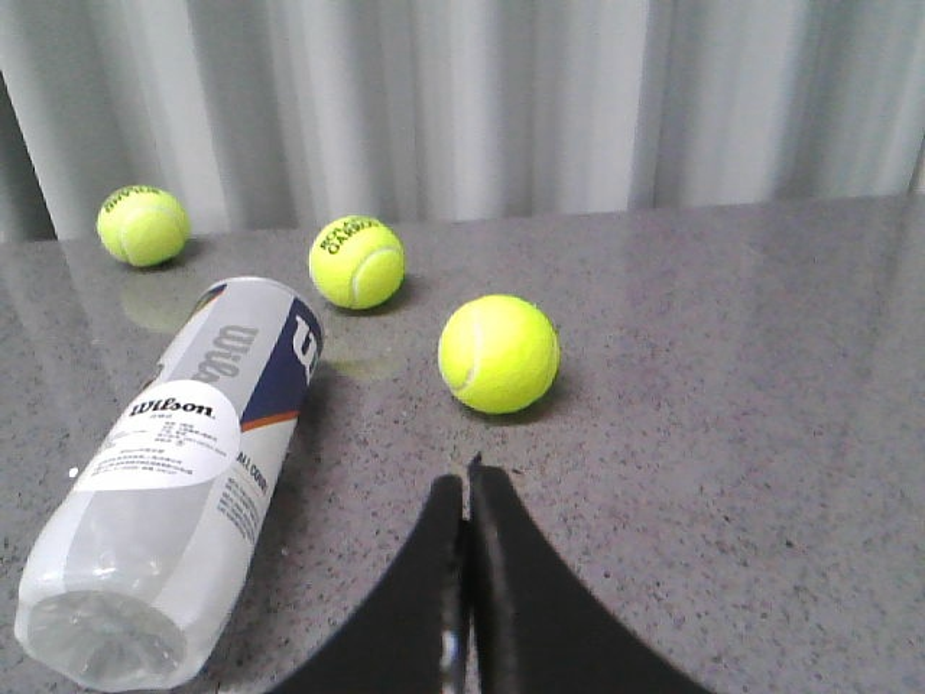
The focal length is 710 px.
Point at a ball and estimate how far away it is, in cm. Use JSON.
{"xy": [500, 354], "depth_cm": 35.8}
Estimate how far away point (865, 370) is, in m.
0.408
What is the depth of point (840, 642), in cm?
26.0
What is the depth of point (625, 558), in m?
0.300
